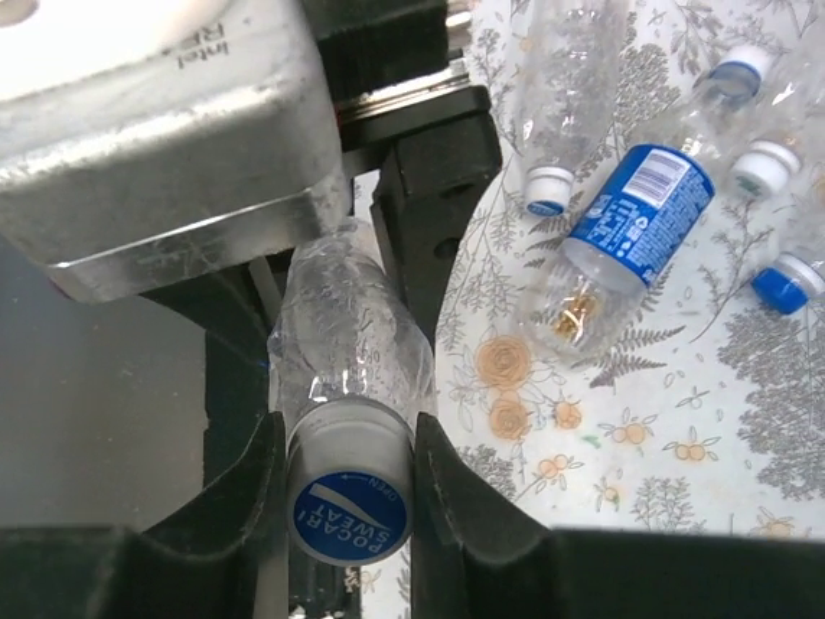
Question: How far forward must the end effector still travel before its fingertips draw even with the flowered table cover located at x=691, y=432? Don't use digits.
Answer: Eleven centimetres

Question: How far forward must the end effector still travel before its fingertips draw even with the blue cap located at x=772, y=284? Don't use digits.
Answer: Sixteen centimetres

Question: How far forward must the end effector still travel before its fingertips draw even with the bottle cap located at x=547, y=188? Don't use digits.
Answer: Twenty-four centimetres

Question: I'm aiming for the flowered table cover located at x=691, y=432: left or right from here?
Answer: Right

